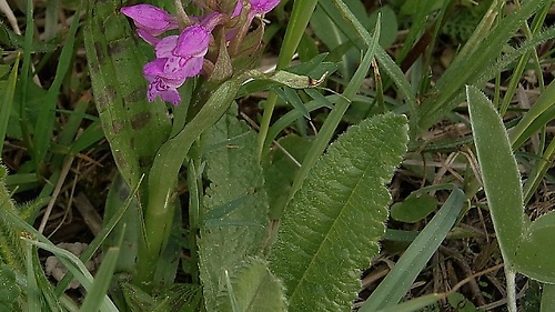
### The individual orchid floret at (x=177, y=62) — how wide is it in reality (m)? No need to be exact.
0.01 m

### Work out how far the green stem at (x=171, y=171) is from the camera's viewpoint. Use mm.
306 mm

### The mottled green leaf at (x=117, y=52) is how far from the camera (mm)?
318 mm

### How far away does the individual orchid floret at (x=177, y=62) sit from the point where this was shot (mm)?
287 mm

